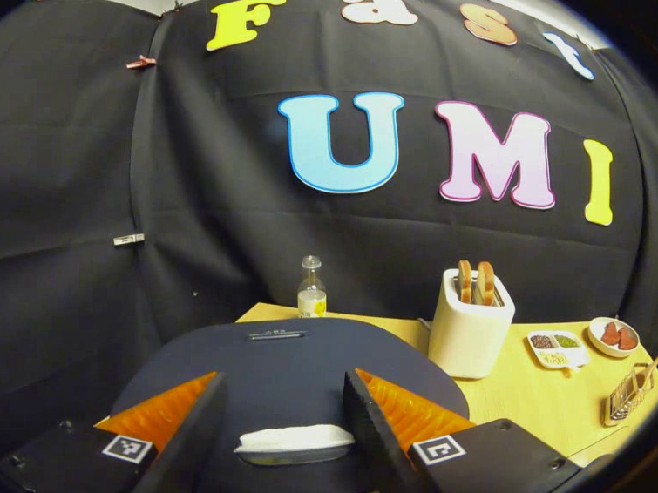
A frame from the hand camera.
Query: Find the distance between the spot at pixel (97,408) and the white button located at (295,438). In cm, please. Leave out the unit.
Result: 86.5
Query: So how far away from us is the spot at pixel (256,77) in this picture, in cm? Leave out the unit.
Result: 67.3
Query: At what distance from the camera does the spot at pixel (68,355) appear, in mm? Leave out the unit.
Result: 439
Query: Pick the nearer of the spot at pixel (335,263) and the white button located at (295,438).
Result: white button located at (295,438)
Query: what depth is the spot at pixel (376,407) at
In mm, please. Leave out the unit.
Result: 104
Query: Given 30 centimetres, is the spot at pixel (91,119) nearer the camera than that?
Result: no
